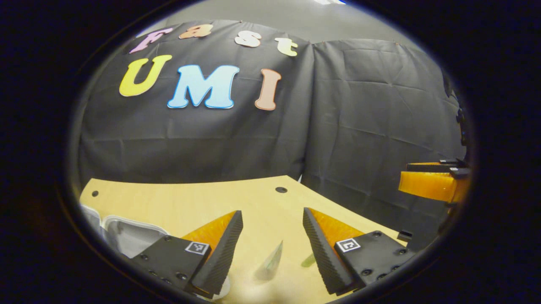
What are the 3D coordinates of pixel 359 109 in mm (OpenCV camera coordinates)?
(585, -329, 700)

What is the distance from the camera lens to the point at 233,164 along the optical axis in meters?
0.784

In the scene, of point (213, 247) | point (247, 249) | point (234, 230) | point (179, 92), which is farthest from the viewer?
point (179, 92)

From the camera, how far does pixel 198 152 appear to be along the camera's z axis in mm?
687

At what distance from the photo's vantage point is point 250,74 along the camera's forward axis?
72.7 cm

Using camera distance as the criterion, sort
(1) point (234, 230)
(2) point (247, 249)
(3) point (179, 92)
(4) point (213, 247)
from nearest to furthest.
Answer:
(4) point (213, 247), (1) point (234, 230), (2) point (247, 249), (3) point (179, 92)

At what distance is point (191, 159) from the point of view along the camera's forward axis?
0.674 metres

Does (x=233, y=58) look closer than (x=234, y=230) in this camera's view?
No

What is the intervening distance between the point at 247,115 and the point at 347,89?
0.729 metres

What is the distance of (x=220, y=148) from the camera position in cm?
73.9

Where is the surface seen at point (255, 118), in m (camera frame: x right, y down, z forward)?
(-0.090, -0.242, 0.797)

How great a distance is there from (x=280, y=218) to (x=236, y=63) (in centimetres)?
100.2

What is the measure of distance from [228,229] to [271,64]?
1036 mm

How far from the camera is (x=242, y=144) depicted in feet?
2.592

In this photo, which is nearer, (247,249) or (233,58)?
(247,249)

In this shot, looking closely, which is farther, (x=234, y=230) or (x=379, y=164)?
(x=379, y=164)

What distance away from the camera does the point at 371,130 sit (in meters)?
0.669

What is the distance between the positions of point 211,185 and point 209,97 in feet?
1.823

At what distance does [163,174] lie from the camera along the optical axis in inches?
23.55

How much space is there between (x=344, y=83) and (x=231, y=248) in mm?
1088

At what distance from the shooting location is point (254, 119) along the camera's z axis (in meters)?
0.795

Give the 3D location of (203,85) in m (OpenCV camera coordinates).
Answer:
(-0.391, -0.456, 0.621)

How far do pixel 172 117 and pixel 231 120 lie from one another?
1.199 ft
